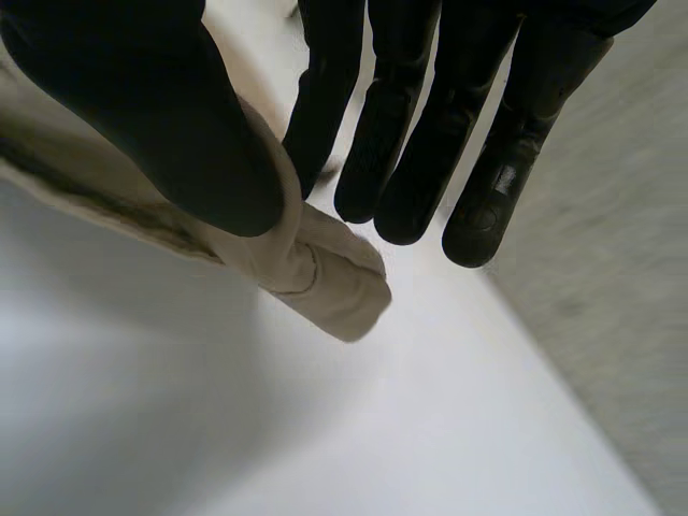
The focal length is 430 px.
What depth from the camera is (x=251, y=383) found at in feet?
0.749

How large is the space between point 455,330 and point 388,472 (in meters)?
0.221

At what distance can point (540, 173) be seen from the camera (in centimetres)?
60.7

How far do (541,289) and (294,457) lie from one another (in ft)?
1.647

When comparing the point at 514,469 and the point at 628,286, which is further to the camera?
the point at 628,286

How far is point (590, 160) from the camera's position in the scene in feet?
1.868

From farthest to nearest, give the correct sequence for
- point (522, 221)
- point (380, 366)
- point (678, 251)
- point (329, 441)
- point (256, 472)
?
point (522, 221) > point (678, 251) > point (380, 366) > point (329, 441) > point (256, 472)

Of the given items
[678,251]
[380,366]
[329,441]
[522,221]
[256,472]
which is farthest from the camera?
[522,221]

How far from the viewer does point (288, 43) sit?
74.0 centimetres

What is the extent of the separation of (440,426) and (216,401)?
181 mm

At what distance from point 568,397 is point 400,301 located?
13.13 inches

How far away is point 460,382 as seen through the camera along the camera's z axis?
37.8cm

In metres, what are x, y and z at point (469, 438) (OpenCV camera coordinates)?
(0.101, 0.144, 0.329)

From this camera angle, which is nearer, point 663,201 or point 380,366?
point 380,366

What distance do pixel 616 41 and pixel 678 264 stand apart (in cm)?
30.1

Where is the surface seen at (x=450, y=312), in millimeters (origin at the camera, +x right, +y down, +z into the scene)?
(122, 64, 468)

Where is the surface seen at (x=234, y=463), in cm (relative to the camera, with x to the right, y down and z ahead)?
(-4.8, 9.6, 19.3)

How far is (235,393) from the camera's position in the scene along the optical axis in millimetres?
218

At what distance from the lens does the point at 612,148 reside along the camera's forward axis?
21.82 inches

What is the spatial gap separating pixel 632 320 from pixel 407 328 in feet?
1.168

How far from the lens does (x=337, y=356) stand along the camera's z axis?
0.944ft

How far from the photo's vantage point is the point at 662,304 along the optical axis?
521 mm

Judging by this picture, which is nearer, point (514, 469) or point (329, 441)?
point (329, 441)
